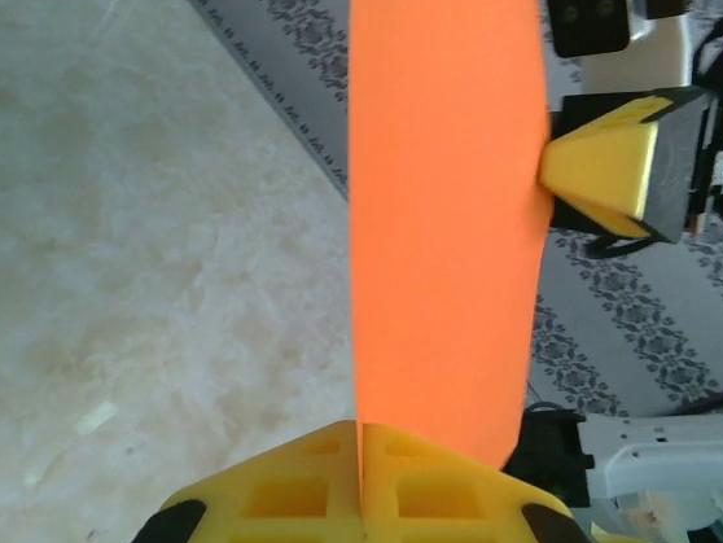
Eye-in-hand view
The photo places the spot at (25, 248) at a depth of 338 millimeters.
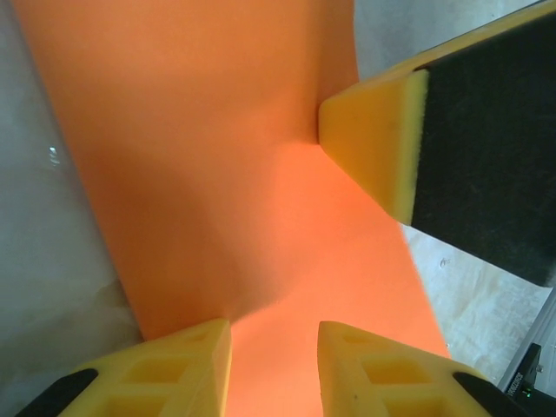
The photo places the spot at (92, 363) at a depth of 66 millimeters.
